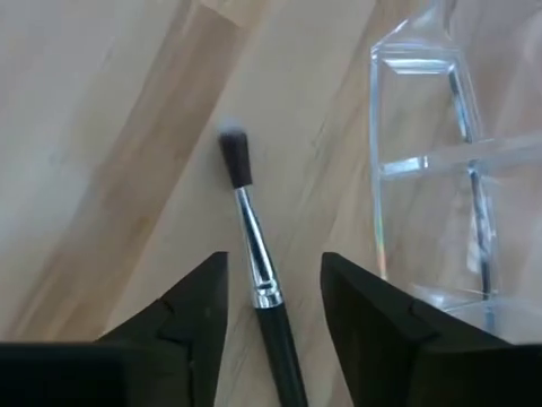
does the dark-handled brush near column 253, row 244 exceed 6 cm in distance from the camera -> Yes
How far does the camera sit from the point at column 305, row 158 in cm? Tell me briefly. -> The camera is 15.6 cm from the point at column 305, row 158.
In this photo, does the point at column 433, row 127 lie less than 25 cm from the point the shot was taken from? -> Yes
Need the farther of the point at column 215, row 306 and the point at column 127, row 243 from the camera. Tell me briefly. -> The point at column 127, row 243 is the more distant one.
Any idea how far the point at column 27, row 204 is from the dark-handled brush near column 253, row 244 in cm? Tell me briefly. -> About 8.3 cm, straight-line.
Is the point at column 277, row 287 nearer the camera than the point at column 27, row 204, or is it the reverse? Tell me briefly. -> Pretty sure it's the point at column 27, row 204.
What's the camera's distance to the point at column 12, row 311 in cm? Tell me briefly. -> Around 11.8 cm.
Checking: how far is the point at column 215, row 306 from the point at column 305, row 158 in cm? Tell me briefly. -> roughly 9.2 cm
